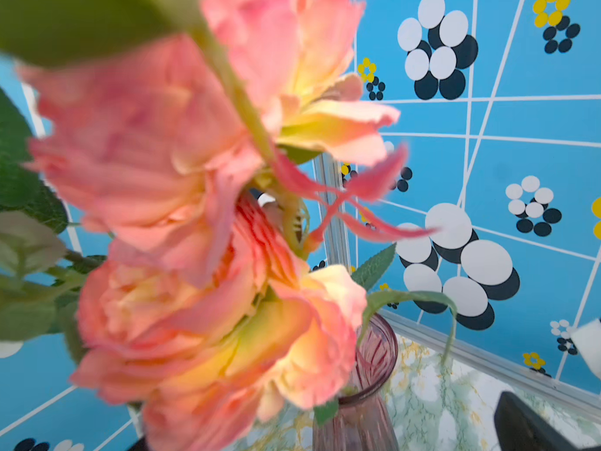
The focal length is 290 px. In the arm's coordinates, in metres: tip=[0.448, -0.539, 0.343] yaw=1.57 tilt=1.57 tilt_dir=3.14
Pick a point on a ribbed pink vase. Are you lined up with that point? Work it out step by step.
Ribbed pink vase: at (356, 449)
Where the gripper would land, going straight down: (345, 407)
Gap right in the image ≈ -0.006 m (as if seen from straight overhead; perspective puts the point's pixel right of the landing spot)
Gap up in the image ≈ 0.113 m (as if seen from straight overhead; perspective puts the point's pixel below the landing spot)
Image right, in the arm's axes = (cos(yaw), sin(yaw)) = (cos(1.57), sin(1.57)) = (0.001, 1.000)
Image up, in the arm's axes = (-sin(yaw), cos(yaw)) = (-1.000, 0.001)
Move = gap right × image right + gap up × image up = -0.006 × (0.001, 1.000) + 0.113 × (-1.000, 0.001) = (-0.113, -0.006) m
Target = tip + move = (0.448, -0.539) + (-0.113, -0.006) = (0.335, -0.545) m
Distance to move = √((-0.113)² + (-0.006)²) = 0.113 m
Lined up (within 0.02 m)? 0.113 ≥ 0.02, so no
